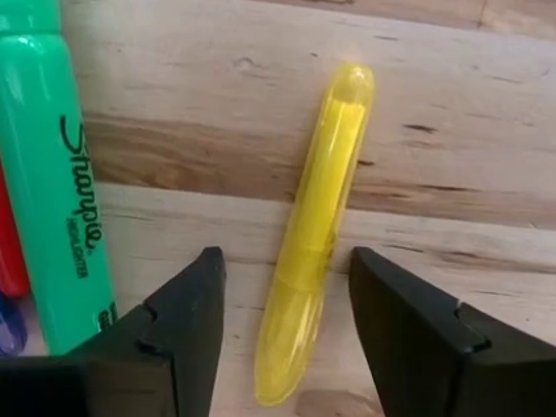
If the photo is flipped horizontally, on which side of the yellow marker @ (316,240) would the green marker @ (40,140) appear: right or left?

Right.

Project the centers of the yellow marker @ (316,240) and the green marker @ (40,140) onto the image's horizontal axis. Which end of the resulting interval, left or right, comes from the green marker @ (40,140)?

Left.

